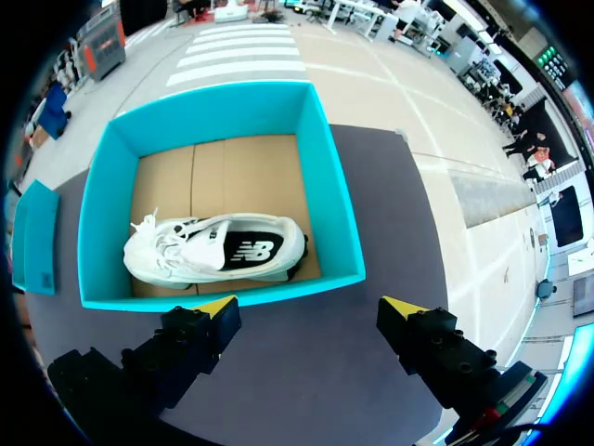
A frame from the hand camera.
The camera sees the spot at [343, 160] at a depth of 39.5 centimetres.
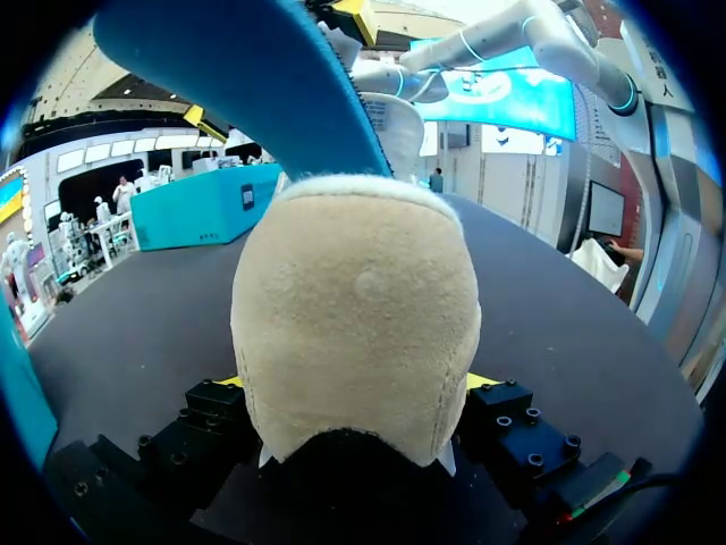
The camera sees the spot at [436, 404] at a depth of 5.3 centimetres.
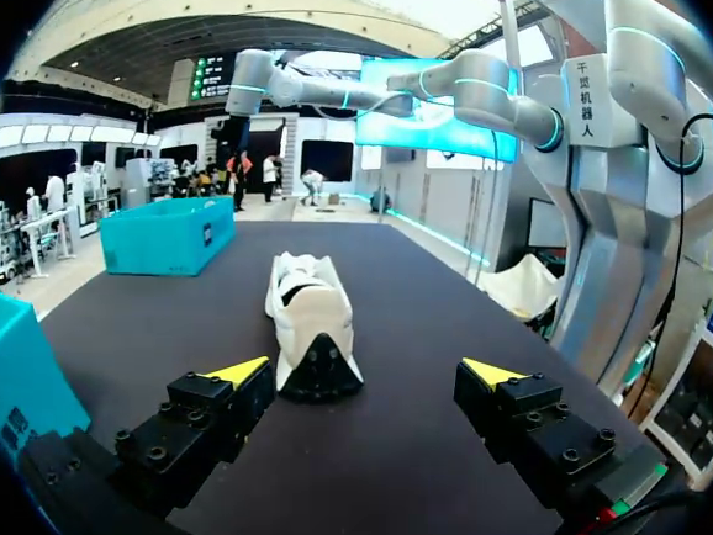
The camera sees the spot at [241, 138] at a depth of 61.2 centimetres.
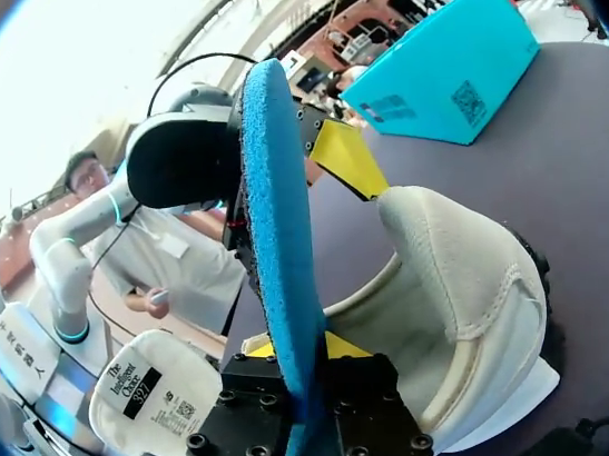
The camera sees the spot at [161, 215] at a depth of 80.7 centimetres.
